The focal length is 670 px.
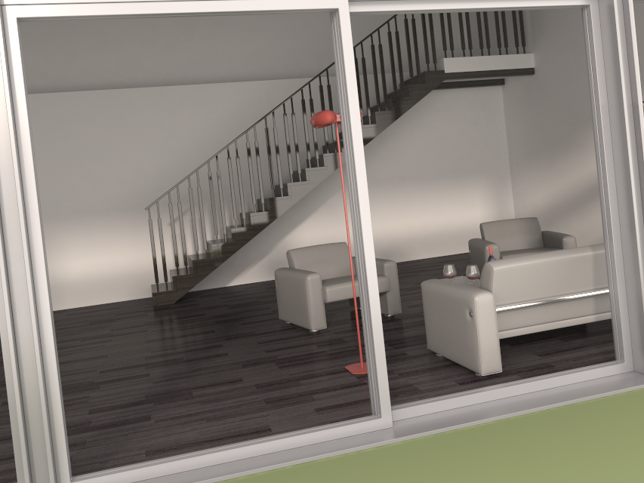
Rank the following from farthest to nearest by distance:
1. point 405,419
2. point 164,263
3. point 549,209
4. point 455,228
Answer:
point 455,228 > point 549,209 > point 164,263 > point 405,419

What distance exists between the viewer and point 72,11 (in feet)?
9.79

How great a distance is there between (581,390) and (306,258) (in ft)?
11.2

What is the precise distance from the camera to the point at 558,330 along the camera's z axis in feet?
17.0

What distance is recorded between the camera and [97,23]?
404 inches

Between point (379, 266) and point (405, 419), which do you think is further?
point (379, 266)

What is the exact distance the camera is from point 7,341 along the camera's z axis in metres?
3.06

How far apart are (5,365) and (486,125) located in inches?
363

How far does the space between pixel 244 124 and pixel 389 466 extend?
753 centimetres

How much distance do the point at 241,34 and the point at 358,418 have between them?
28.4 feet

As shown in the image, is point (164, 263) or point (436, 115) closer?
point (164, 263)

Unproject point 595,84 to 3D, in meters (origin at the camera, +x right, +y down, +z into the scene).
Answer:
(1.59, -0.91, 3.81)

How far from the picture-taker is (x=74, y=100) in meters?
9.30

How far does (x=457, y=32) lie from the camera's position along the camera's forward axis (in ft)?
38.8

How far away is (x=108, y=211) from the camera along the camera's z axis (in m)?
9.49

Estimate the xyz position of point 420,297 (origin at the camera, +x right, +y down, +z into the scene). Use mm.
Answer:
(1060, 605, 7250)

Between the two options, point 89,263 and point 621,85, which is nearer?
point 621,85

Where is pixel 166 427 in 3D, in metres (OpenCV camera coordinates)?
(-0.89, 1.07, 3.94)

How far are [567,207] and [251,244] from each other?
4677mm

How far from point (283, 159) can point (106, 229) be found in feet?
8.99

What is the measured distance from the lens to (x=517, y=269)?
4162 millimetres

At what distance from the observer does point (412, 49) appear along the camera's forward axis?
11.6m

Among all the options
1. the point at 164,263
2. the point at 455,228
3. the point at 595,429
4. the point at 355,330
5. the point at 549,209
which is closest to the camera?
the point at 595,429
